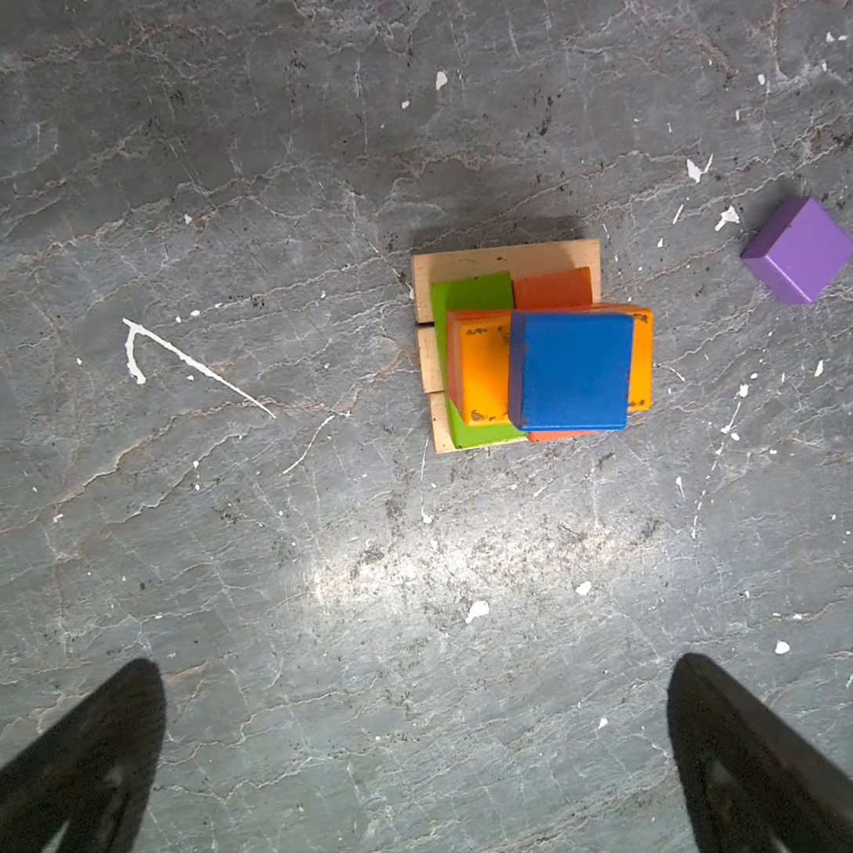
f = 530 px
Question: Camera-wise, the purple cube or the blue block, which is closer?
A) the blue block B) the purple cube
Answer: A)

Question: The purple cube: how wide?
A) 3.5 centimetres B) 1.8 centimetres
Answer: A)

Question: how far is the purple cube at (800, 249) from the blue block at (569, 369) in real life
A) 14.7 centimetres B) 156.3 centimetres C) 32.3 centimetres D) 71.1 centimetres
Answer: A)

